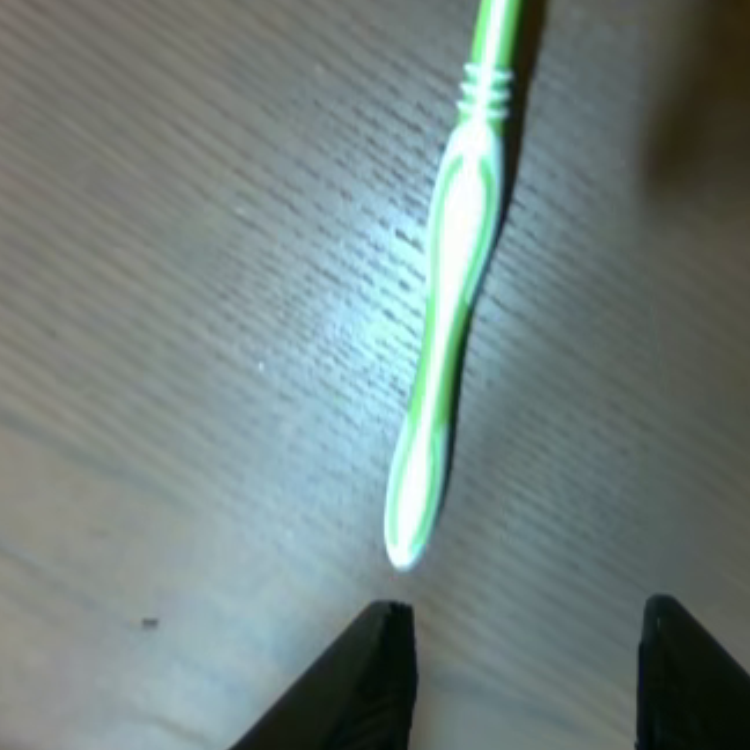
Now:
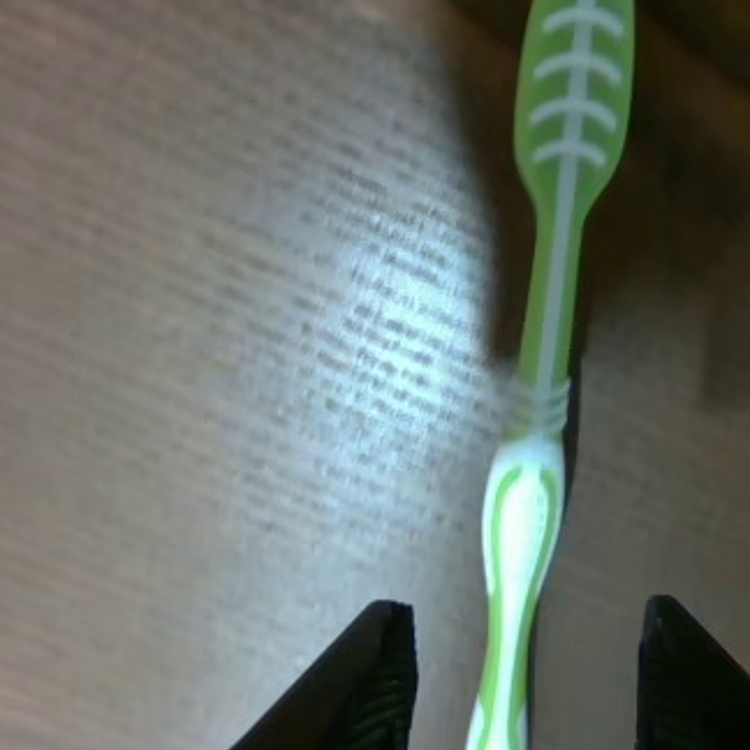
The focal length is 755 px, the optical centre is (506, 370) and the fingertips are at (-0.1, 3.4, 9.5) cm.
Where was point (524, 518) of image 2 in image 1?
[463, 215]
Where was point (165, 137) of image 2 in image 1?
out of view
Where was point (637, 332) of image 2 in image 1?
[578, 64]
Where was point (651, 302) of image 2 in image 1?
[593, 36]
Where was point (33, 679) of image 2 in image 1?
[27, 361]
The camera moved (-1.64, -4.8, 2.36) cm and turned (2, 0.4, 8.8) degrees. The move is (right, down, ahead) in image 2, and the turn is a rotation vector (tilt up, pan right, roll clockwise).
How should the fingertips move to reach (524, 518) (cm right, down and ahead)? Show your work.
Same point in image 1: (463, 215)
Lens distortion: small
With the camera's turn undone = (463, 215) rotated by (-2, -0.4, -8.8) degrees = (437, 251)
Shift in y = 251 - 518 = -267 px
Pixels from centre = 251 - 370 = -119 px
Depth = (focal length * move down - pixels from centre * move ahead) / shift = (755 * (-4.8) - (-119) * 2.36) / (-267) = (-3624 - (-280.84)) / (-267) = -3343.16 / (-267) = 12.5 cm
Right of the camera = (x - centre x) * depth / focal length = (524 - 506) * 12.5 / 755 = 0.3 cm
Down from the camera = (y - centre y) * depth / focal length = (518 - 370) * 12.5 / 755 = 2.5 cm
Offset = (right, down, depth) - fingertips = (0.3, 2.5, 12.5) - (-0.1, 3.4, 9.5) = (0.4, -0.9, 3.0) cm
Between the fingers? no
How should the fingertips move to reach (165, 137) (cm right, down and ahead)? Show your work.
Same point in image 1: out of view, so can't triangulate
Estimated depth: about 11.0 cm
Right of the camera = (x - centre x) * depth / focal length = (165 - 506) * 11.0 / 755 = -5.0 cm
Down from the camera = (y - centre y) * depth / focal length = (137 - 370) * 11.0 / 755 = -3.4 cm
Offset = (right, down, depth) - fingertips = (-5.0, -3.4, 11.0) - (-0.1, 3.4, 9.5) = (-4.9, -6.8, 1.5) cm
Between the fingers? no
